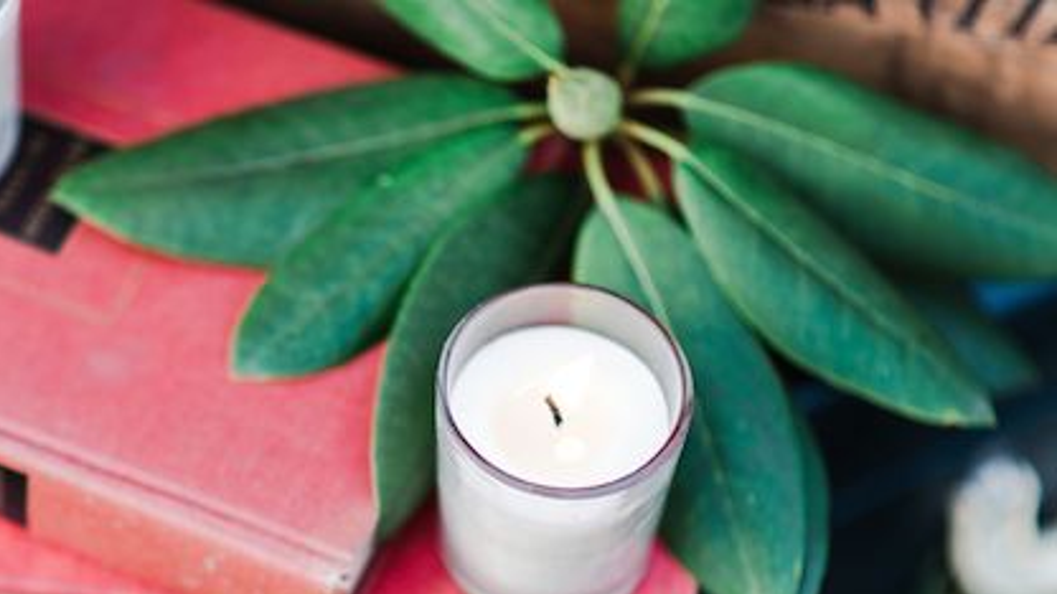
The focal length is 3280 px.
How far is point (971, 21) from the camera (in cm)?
77.4
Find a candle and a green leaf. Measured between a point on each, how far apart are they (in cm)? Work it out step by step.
Candle: pixel (557, 450), depth ≈ 70.5 cm
Green leaf: pixel (273, 166), depth ≈ 74.2 cm
Difference across the image ≈ 9.0 cm
Depth difference = 74.2 - 70.5 = 3.7 cm
Straight-line distance = sqrt(difference across the image^2 + depth difference^2) = sqrt(9.0^2 + 3.7^2) = 9.7 cm
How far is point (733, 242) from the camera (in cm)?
72.5
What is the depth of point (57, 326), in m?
0.742
